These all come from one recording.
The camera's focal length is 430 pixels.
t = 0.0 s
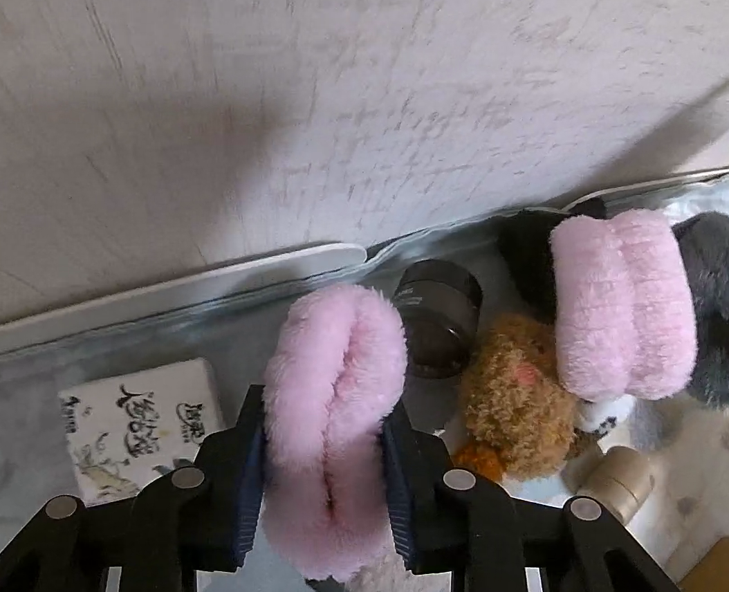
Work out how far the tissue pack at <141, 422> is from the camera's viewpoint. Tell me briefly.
Roughly 13.5cm.
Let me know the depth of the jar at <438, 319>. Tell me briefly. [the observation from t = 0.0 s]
Somewhere near 16.6cm.
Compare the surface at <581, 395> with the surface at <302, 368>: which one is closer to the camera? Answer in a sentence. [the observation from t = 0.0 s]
The surface at <302, 368> is nearer.
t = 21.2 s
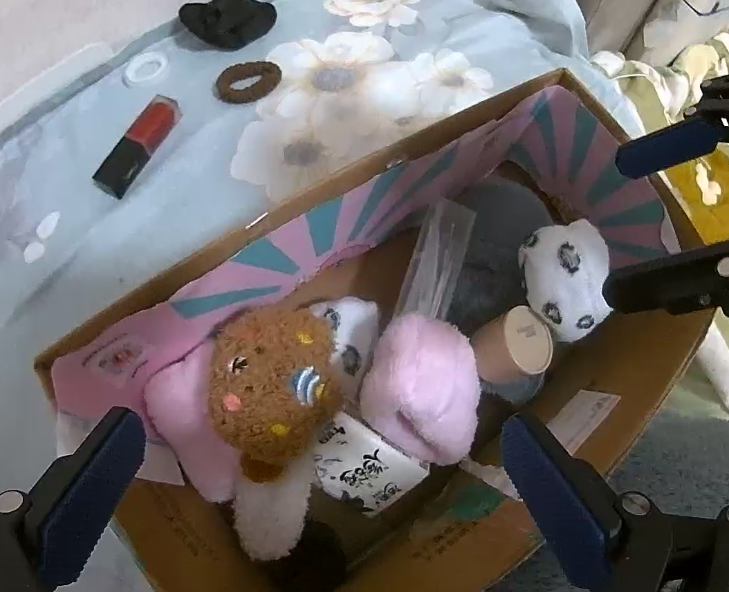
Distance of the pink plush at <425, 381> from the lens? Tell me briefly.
18.7cm or so.
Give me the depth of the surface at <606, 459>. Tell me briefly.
Around 14.6cm.
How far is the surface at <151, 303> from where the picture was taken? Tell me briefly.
15.4cm from the camera.
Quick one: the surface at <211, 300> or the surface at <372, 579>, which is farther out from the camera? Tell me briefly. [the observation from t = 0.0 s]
Looks like the surface at <211, 300>.
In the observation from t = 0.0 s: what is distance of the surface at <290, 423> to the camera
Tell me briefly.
Roughly 9.8cm.
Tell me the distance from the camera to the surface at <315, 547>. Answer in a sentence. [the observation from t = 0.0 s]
I'd estimate 9.5cm.
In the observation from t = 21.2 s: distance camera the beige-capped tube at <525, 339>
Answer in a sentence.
I'd estimate 20.7cm.
